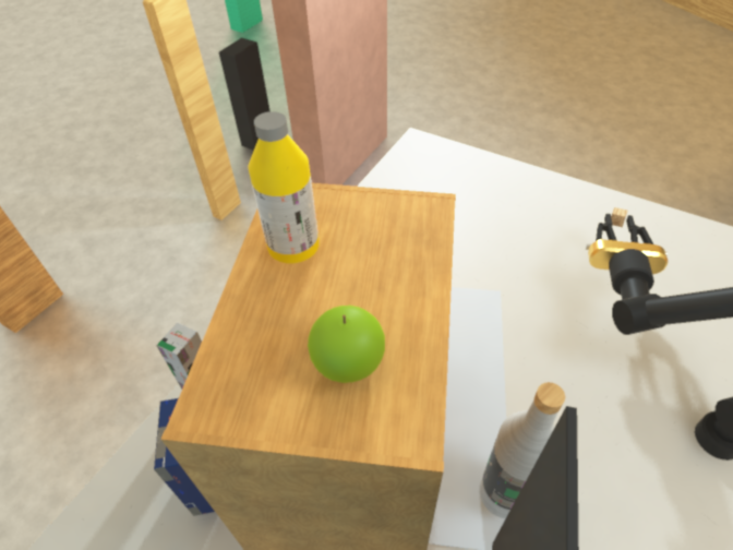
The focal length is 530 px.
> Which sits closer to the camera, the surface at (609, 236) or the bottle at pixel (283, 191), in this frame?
Going with the bottle at pixel (283, 191).
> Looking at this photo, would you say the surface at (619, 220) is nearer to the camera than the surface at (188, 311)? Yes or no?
yes
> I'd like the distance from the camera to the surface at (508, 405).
I'd estimate 88.9 cm.
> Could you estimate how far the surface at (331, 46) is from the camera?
It's about 181.2 cm away.
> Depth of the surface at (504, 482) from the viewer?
68.5 cm from the camera.
